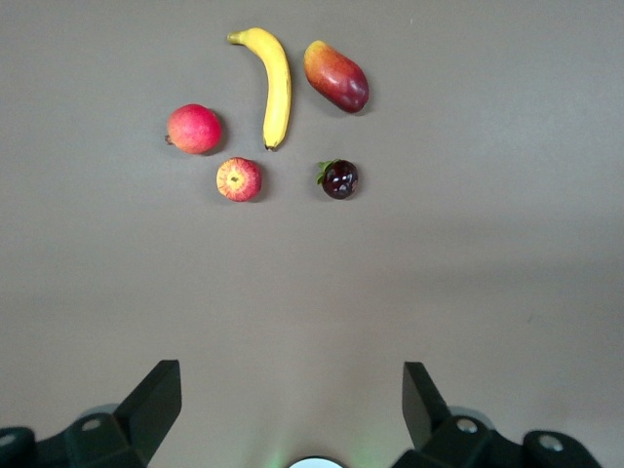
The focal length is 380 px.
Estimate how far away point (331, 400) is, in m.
0.70
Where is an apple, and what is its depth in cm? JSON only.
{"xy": [238, 180], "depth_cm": 57.3}
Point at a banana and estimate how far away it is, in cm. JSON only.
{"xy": [275, 82], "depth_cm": 57.0}
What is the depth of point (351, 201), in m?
0.63
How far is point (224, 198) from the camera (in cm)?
64.6
